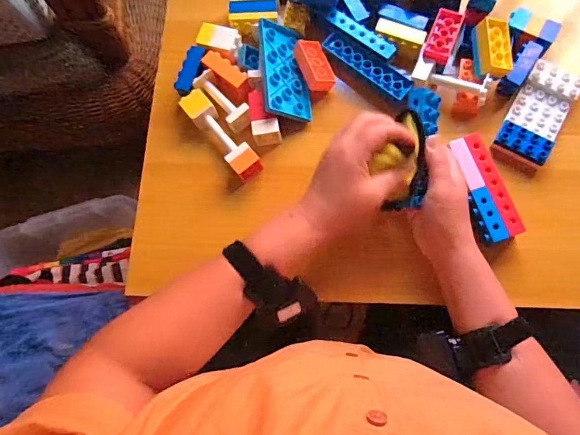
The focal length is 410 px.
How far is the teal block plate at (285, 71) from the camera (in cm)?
52.5
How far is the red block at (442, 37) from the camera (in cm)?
51.4
